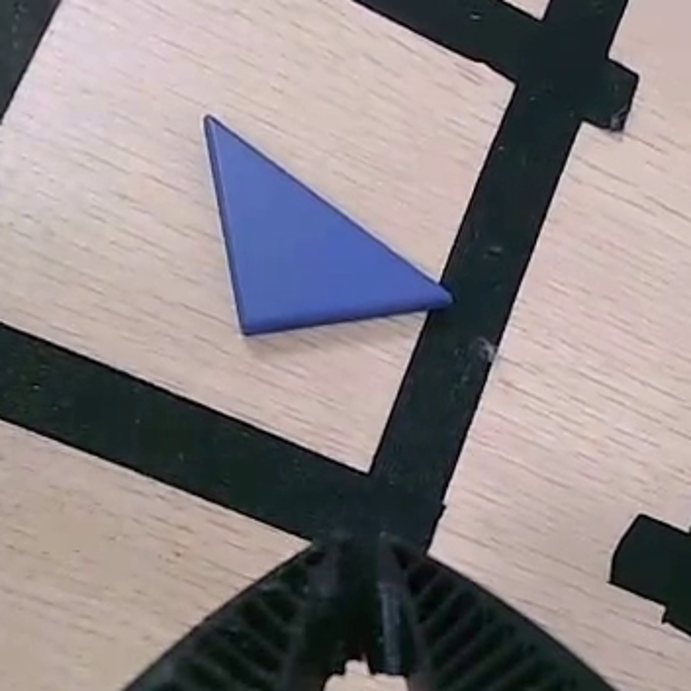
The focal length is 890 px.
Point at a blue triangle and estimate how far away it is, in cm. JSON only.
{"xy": [296, 243], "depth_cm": 19.3}
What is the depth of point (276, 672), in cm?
10.5
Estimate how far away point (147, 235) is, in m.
0.19
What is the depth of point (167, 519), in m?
0.19
